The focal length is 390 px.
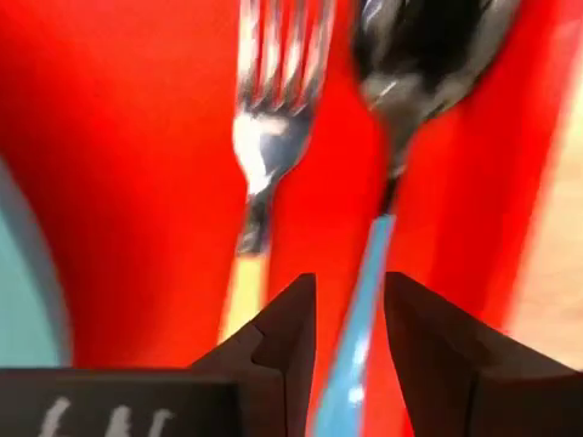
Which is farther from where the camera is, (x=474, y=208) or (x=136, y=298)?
(x=136, y=298)

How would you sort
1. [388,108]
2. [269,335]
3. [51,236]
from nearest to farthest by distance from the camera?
[269,335], [388,108], [51,236]

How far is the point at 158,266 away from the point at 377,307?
8.0cm

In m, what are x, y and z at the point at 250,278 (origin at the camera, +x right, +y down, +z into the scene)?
(-0.014, 0.021, 0.138)

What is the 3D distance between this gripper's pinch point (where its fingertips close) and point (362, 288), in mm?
32

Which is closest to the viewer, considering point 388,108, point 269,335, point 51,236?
point 269,335

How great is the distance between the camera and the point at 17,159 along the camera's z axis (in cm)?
13.3

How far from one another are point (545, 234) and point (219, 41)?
12.4 centimetres

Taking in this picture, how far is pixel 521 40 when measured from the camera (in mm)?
101

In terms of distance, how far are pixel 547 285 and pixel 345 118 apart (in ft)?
0.312

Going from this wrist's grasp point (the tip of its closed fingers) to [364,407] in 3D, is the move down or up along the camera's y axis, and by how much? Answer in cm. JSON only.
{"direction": "down", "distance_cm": 5.7}

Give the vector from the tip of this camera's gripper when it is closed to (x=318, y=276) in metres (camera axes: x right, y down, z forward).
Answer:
(-0.006, 0.002, 0.030)

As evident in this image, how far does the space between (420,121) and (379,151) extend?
0.59 inches

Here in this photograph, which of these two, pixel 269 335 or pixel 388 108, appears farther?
pixel 388 108

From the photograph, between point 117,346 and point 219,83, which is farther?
point 117,346

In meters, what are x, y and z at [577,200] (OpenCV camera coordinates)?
(0.095, -0.006, 0.125)

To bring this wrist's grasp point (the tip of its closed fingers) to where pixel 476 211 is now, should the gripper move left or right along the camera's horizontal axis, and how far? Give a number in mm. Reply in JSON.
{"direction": "right", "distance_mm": 41}

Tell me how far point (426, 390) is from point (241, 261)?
0.079 m

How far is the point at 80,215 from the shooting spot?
13.8 centimetres

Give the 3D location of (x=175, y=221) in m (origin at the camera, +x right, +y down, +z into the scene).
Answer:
(-0.039, 0.001, 0.136)

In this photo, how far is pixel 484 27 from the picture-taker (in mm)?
104

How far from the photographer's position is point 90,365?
15.9 cm

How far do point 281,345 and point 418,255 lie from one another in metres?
0.083

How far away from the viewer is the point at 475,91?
0.374 ft

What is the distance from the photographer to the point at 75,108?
126 mm

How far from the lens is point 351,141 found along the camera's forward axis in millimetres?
122

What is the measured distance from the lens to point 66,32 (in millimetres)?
119
